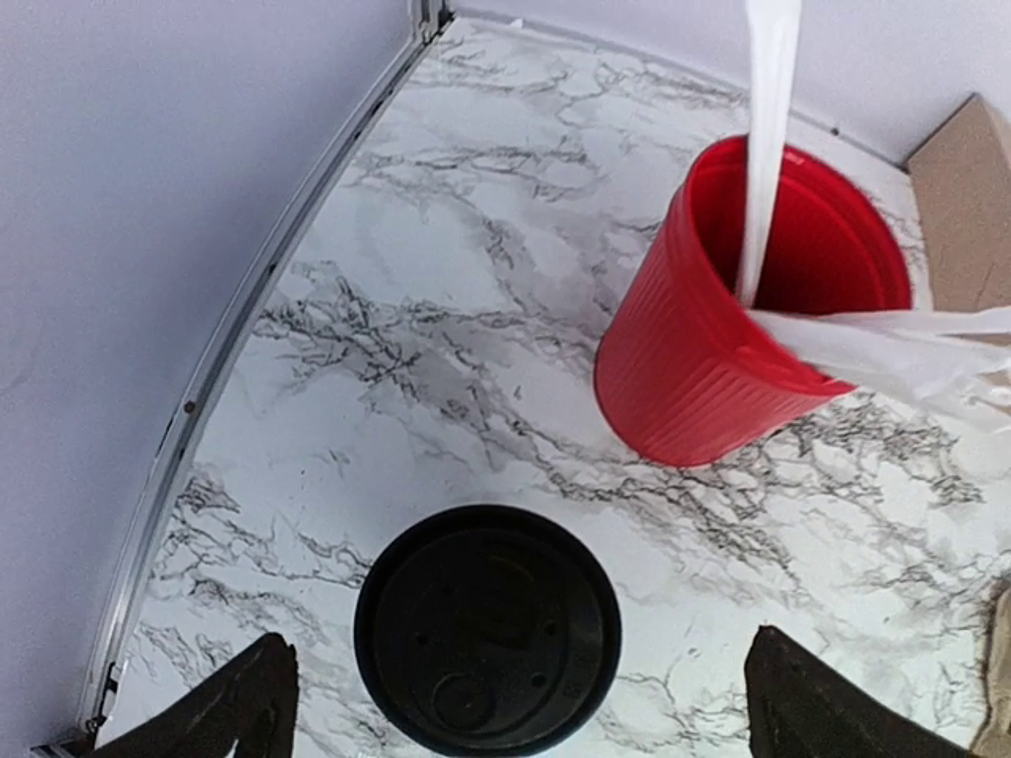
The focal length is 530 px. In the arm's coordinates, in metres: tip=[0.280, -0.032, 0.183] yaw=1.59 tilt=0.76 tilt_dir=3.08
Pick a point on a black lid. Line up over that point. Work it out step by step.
Black lid: at (490, 624)
Spot straight below the gripper: (506, 629)
Gap right in the picture ≈ -0.005 m
Gap up in the picture ≈ 0.002 m
Picture right, in the arm's axes = (cos(yaw), sin(yaw)) = (cos(1.59), sin(1.59)) = (-0.019, 1.000)
Picture up, in the arm's axes = (-sin(yaw), cos(yaw)) = (-1.000, -0.019)
Move = gap right * picture right + gap up * picture up = -0.005 * (-0.019, 1.000) + 0.002 * (-1.000, -0.019) = (-0.002, -0.005) m
New position = tip + move = (0.280, -0.032) + (-0.002, -0.005) = (0.278, -0.037) m
Distance to move = sqrt((-0.002)^2 + (-0.005)^2) = 0.005 m
Lined up to begin with (within 0.02 m)? 0.005 < 0.02, so yes
